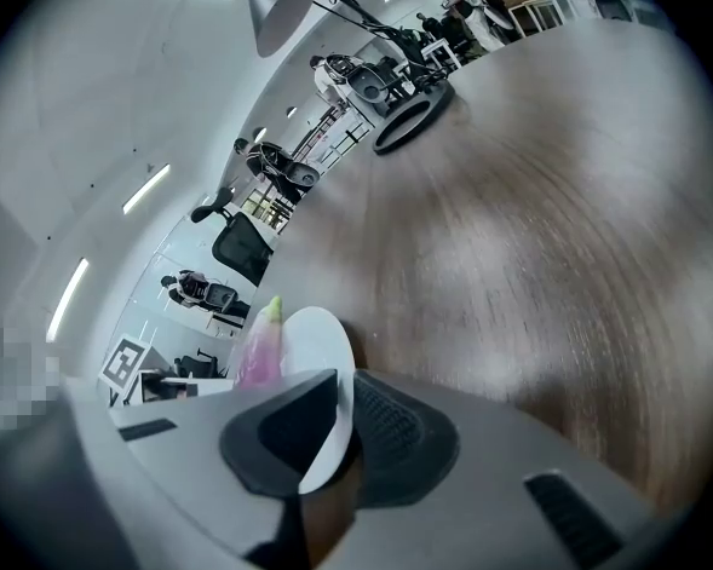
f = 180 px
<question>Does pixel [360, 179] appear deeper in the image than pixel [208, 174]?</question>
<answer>No</answer>
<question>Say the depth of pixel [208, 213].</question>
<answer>88.5 centimetres</answer>
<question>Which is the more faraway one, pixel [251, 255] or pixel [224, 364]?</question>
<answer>Pixel [224, 364]</answer>
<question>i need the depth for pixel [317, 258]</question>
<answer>25.8 centimetres</answer>
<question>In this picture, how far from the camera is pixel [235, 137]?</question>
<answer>268.4 centimetres</answer>
